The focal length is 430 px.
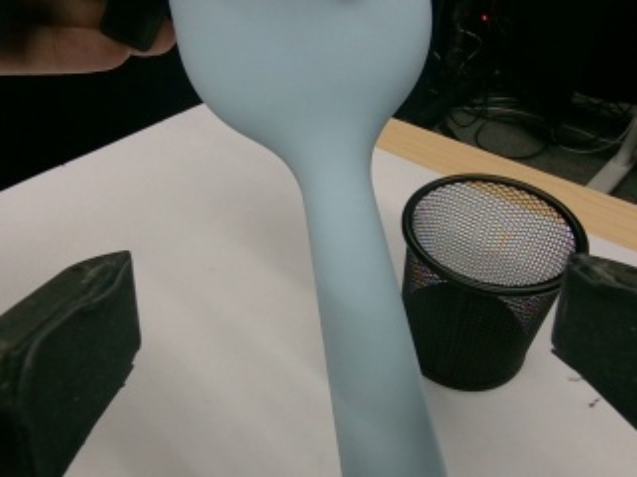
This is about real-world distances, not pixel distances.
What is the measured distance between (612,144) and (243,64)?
1.895 meters

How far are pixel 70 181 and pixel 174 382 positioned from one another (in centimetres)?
28.0

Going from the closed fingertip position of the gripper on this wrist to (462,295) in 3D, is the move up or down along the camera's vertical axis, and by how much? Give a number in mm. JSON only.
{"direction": "down", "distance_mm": 21}

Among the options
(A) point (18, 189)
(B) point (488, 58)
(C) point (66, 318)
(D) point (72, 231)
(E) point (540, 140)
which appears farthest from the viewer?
(B) point (488, 58)

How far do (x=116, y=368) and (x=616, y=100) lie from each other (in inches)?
83.53

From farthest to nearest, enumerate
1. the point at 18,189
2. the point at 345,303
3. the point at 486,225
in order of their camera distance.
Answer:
1. the point at 18,189
2. the point at 486,225
3. the point at 345,303

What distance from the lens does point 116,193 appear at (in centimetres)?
42.2

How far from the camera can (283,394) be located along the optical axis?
0.264m

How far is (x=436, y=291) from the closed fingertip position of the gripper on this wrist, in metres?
0.120

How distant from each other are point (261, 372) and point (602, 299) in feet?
0.751

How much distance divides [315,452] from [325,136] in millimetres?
189

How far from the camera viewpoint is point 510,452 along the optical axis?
236 mm

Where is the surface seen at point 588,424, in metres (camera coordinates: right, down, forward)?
(0.151, 0.104, 0.245)

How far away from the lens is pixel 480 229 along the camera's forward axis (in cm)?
27.2

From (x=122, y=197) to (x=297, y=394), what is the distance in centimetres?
27.1

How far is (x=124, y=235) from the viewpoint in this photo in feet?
1.232

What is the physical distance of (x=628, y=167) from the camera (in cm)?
146.5

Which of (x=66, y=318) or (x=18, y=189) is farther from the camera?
(x=18, y=189)

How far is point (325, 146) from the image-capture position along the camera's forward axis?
120 mm

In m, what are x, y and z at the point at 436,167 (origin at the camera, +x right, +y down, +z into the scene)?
(0.127, -0.076, 0.469)

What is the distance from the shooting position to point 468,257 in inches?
11.18

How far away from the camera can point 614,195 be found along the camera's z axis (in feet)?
4.679

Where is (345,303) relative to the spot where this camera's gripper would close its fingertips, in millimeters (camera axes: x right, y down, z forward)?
(3, 13, 19)

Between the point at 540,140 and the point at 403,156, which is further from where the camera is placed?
the point at 540,140

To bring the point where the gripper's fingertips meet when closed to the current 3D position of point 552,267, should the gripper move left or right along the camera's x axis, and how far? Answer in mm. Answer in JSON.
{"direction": "right", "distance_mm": 119}

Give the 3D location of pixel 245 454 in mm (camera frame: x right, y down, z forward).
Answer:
(-40, 120, 238)

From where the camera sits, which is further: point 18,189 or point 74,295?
point 18,189
